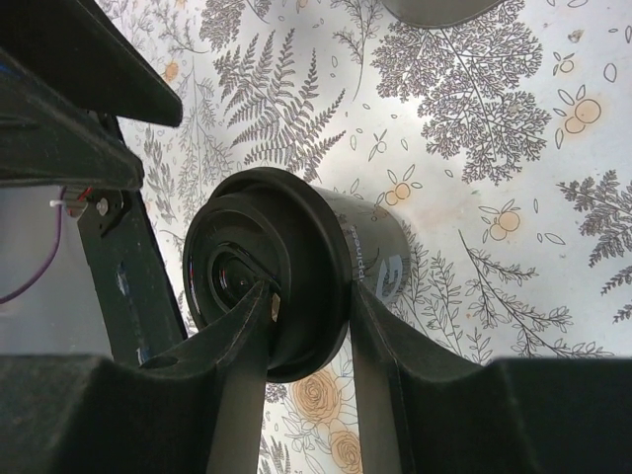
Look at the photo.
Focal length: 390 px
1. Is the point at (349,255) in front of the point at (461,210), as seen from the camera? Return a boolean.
true
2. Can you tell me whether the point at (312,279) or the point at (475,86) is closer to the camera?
the point at (312,279)
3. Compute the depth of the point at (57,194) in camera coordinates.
51.5 centimetres
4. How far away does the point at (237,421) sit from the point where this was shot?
8.2 centimetres
